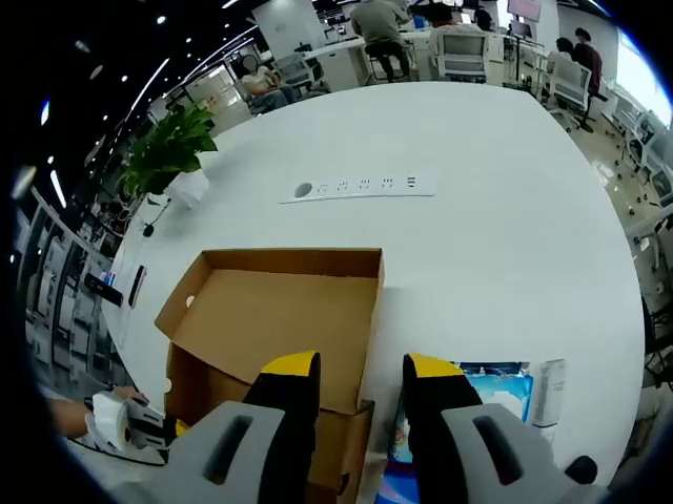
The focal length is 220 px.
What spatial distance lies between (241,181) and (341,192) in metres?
0.327

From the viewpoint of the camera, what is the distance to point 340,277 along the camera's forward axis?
0.847 feet

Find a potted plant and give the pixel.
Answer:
(168, 153)

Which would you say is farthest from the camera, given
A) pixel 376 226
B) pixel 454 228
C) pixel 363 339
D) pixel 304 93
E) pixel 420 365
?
pixel 304 93

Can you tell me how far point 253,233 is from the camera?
1.324 ft

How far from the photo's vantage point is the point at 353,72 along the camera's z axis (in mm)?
2046

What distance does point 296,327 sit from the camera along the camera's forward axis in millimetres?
219

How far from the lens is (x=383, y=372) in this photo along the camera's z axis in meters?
0.230

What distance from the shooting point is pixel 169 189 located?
471 mm

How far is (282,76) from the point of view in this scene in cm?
216.3

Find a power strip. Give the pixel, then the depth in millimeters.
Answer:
[359, 188], 380 millimeters

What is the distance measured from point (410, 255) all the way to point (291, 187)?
289 mm

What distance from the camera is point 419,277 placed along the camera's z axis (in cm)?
27.4

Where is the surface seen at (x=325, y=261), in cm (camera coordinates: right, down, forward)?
(-3.0, 0.7, 25.1)

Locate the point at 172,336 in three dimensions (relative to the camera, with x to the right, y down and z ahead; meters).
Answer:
(-0.260, 0.118, 0.229)

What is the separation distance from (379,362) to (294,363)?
17.6cm

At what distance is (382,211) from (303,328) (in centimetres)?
21.4

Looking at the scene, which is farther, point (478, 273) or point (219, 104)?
point (219, 104)

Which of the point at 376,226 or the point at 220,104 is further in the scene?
the point at 220,104

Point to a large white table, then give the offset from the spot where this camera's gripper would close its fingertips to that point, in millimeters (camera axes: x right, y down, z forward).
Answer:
(505, 211), offset (227, -124, 153)
